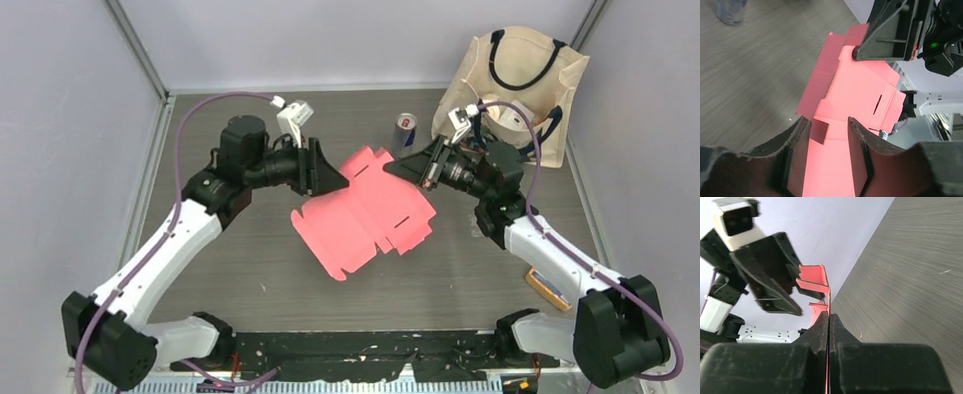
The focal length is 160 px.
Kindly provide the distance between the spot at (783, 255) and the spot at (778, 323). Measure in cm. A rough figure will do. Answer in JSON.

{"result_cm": 69}

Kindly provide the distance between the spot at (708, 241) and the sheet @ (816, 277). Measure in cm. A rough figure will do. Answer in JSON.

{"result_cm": 22}

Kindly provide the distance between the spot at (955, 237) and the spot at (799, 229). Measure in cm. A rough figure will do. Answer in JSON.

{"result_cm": 56}

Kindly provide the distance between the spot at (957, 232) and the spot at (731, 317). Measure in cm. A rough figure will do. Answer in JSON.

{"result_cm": 66}

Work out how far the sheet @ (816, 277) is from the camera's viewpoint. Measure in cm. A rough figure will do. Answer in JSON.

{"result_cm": 16}

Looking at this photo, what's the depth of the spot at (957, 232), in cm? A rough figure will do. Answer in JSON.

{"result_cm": 37}

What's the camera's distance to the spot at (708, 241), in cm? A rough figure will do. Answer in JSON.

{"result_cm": 26}

